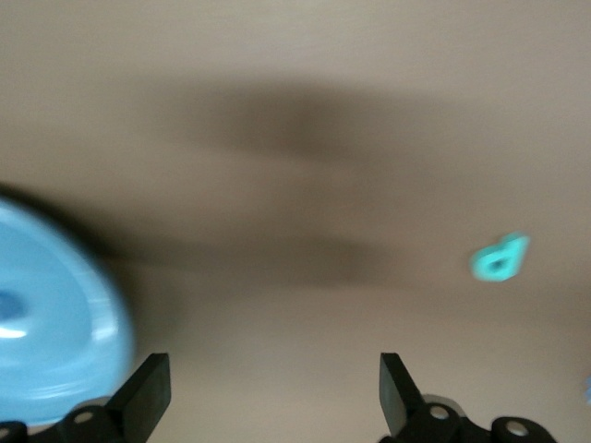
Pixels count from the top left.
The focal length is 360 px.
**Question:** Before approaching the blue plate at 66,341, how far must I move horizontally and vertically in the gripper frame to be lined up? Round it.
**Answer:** 16 cm to the left, then 3 cm down

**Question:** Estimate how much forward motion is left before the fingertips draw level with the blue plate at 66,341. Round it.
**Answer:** 9 cm

